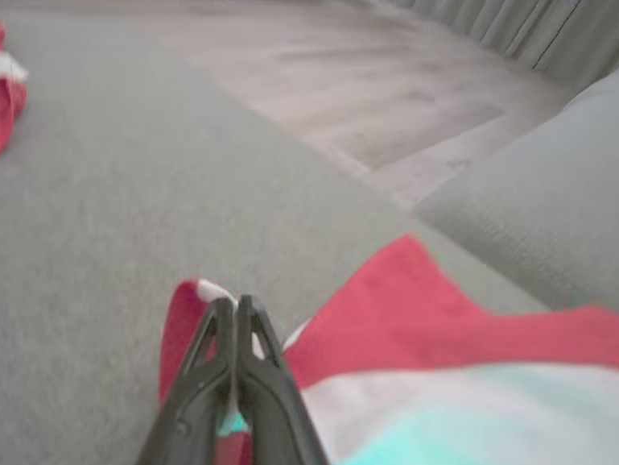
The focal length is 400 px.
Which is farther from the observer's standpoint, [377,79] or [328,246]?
[377,79]

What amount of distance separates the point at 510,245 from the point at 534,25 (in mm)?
3218

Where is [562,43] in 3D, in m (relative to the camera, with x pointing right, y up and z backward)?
(1.604, 1.204, -3.003)

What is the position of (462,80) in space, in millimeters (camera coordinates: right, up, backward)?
(742, 745, -2243)

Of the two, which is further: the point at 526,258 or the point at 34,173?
the point at 526,258

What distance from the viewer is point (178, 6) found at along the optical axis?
1756 mm

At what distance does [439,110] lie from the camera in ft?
5.767

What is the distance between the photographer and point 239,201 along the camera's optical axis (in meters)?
0.223

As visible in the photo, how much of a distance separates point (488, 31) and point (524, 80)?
2.280ft

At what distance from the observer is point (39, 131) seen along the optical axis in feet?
0.684

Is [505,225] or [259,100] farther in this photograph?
[259,100]

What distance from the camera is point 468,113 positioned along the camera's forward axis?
6.090 feet

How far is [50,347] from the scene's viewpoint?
0.120 m

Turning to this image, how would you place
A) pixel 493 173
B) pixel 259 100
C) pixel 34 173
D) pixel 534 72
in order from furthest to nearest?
1. pixel 534 72
2. pixel 259 100
3. pixel 493 173
4. pixel 34 173

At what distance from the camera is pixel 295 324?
0.549 ft

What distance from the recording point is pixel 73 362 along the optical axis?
0.390ft

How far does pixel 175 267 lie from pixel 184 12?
1.897 m

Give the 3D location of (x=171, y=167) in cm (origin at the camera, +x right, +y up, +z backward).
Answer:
(-8.0, 3.8, -22.6)

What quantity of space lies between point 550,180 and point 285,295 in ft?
1.399

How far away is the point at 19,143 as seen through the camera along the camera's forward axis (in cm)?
19.5

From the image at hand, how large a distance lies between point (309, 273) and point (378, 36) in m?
2.514

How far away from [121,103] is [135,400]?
8.75 inches

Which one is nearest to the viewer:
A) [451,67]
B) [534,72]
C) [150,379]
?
[150,379]
